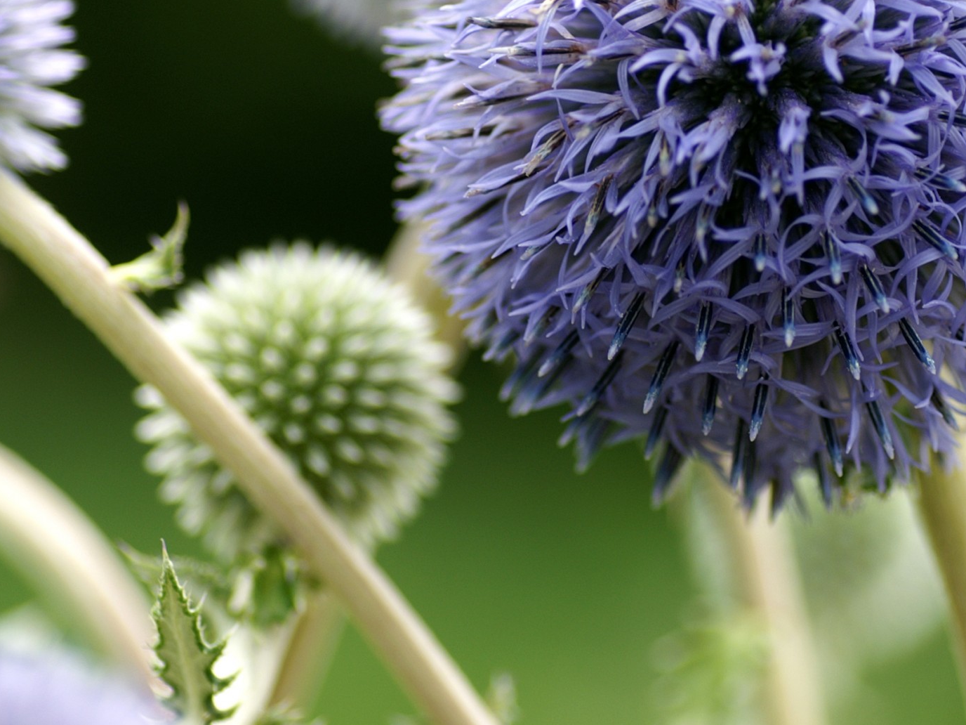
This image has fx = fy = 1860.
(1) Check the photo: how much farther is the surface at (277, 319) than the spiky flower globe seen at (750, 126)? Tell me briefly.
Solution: The surface at (277, 319) is farther by 2.8 cm.
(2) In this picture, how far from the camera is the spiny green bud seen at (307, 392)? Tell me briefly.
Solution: Maybe 12.9 cm.
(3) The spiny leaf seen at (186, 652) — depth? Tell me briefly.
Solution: The spiny leaf seen at (186, 652) sits about 10.3 cm away.
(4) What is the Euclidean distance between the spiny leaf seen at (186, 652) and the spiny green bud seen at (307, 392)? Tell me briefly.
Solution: About 2.9 cm.
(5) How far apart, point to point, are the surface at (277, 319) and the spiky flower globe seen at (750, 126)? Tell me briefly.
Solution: That's roughly 4.4 cm.
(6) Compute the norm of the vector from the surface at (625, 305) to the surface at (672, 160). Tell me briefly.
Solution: It comes to 1.0 cm.
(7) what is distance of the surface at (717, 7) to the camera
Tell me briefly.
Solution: The camera is 10.3 cm from the surface at (717, 7).
